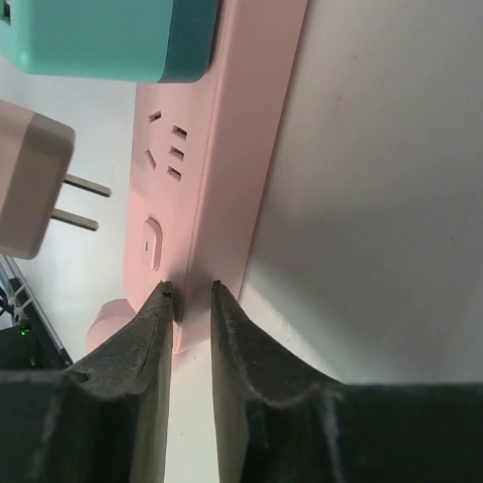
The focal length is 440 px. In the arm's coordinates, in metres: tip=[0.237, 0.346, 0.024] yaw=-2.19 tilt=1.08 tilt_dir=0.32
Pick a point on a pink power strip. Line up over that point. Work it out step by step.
Pink power strip: at (207, 121)
Going straight down, the gripper lands at: (239, 277)
Offset right in the picture ≈ 0.016 m (as if seen from straight overhead; perspective puts the point's pixel left of the landing spot)
Offset up in the picture ≈ 0.057 m
Picture right, in the arm's axes = (cos(yaw), sin(yaw)) = (cos(-2.19), sin(-2.19)) = (-0.580, -0.814)
Picture up, in the arm's axes = (-sin(yaw), cos(yaw)) = (0.814, -0.580)
Move = offset right · picture right + offset up · picture up = 0.016 · (-0.580, -0.814) + 0.057 · (0.814, -0.580) = (0.037, -0.046) m
Target = tip + move = (0.237, 0.346) + (0.037, -0.046) = (0.274, 0.300) m
Length of the move = √(0.037² + (-0.046)²) = 0.059 m
Lined up before the move (within 0.02 m)? 0.059 ≥ 0.02, so no
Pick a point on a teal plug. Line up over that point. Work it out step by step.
Teal plug: at (139, 40)
Going straight down, the gripper lands at: (239, 277)
Offset right in the picture ≈ 0.020 m (as if seen from straight overhead; perspective puts the point's pixel left of the landing spot)
Offset up in the picture ≈ 0.076 m
Picture right, in the arm's axes = (cos(yaw), sin(yaw)) = (cos(-2.19), sin(-2.19)) = (-0.580, -0.814)
Picture up, in the arm's axes = (-sin(yaw), cos(yaw)) = (0.814, -0.580)
Move = offset right · picture right + offset up · picture up = 0.020 · (-0.580, -0.814) + 0.076 · (0.814, -0.580) = (0.050, -0.060) m
Target = tip + move = (0.237, 0.346) + (0.050, -0.060) = (0.287, 0.286) m
Length of the move = √(0.050² + (-0.060)²) = 0.078 m
Lined up before the move (within 0.02 m)? 0.078 ≥ 0.02, so no
